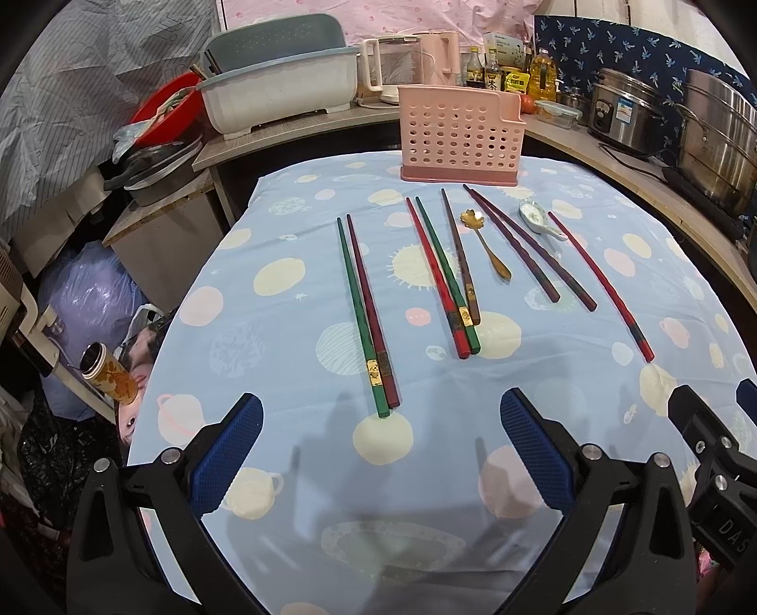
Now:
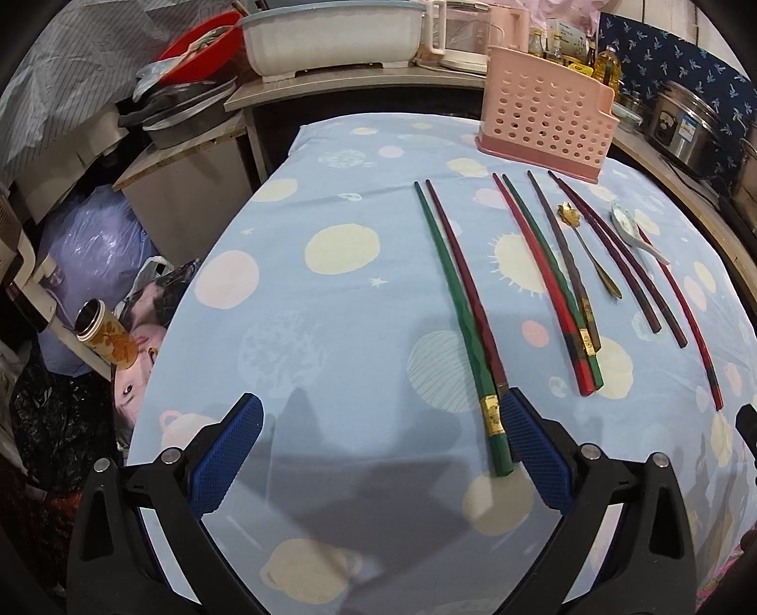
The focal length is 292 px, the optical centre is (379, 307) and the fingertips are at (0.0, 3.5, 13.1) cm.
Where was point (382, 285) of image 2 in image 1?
[303, 297]
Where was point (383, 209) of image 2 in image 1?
[311, 244]
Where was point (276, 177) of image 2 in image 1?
[236, 227]
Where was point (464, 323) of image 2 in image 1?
[358, 314]
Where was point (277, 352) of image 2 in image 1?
[234, 349]
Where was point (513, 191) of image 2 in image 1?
[420, 210]
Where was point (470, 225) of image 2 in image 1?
[377, 245]
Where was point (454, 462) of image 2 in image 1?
[345, 409]
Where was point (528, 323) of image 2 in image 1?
[412, 309]
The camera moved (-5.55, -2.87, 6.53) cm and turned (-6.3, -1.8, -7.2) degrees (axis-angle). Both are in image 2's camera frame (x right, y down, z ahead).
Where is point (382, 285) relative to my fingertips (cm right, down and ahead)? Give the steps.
Match in image 1: (303, 297)
Lens distortion: small
With the camera's turn undone = (303, 297) rotated by (6.3, 1.8, 7.2) degrees = (316, 256)
Parallax in x = 316 − 382 = -66 px
Pixels from centre = 316 − 379 = -63 px
Depth = (focal length × move right − pixels from centre × move ahead) / parallax = (292 × (-5.55) − (-63) × 6.53) / (-66) = (-1620.6 − (-411.39)) / (-66) = -1209.21 / (-66) = 18.3 cm
Right of the camera = (x − centre x) × depth / focal length = (382 − 379) × 18.3 / 292 = 0.2 cm
Down from the camera = (y − centre y) × depth / focal length = (285 − 307) × 18.3 / 292 = -1.4 cm
Offset = (right, down, depth) − fingertips = (0.2, -1.4, 18.3) − (0.0, 3.5, 13.1) = (0.2, -4.9, 5.2) cm
Is that point where the fingertips would close? no
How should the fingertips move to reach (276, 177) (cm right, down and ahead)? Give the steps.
Match in image 1: (236, 227)
Lens distortion: too large to triangulate
Depth by eye ≈ 27.6 cm
Right of the camera ≈ -11.1 cm
Down from the camera ≈ -13.9 cm
Offset = (right, down, depth) − fingertips = (-11.1, -13.9, 27.6) − (0.0, 3.5, 13.1) = (-11.1, -17.4, 14.5) cm
Is that point where the fingertips would close? no
